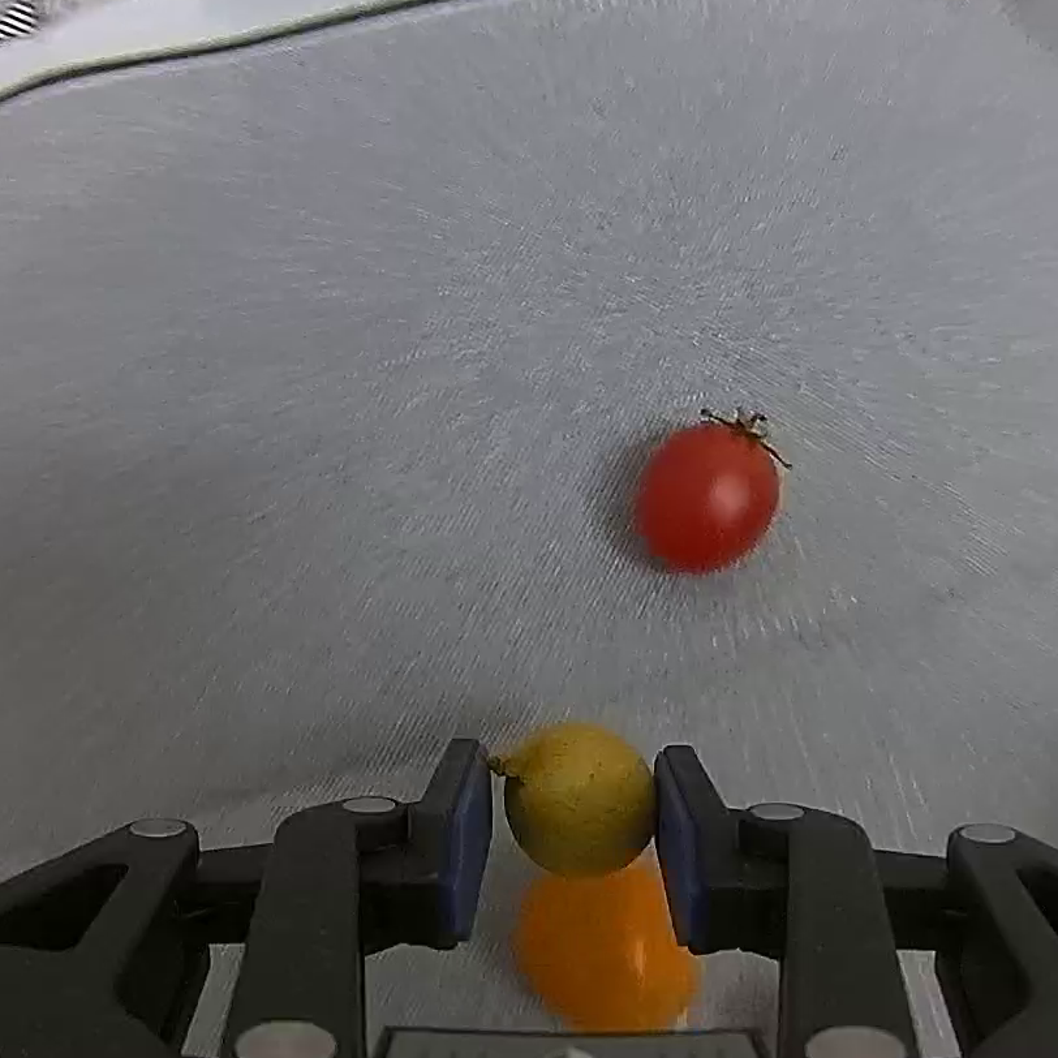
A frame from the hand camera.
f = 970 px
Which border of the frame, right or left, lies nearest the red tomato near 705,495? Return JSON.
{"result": "right"}
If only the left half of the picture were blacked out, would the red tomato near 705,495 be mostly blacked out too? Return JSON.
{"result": "no"}
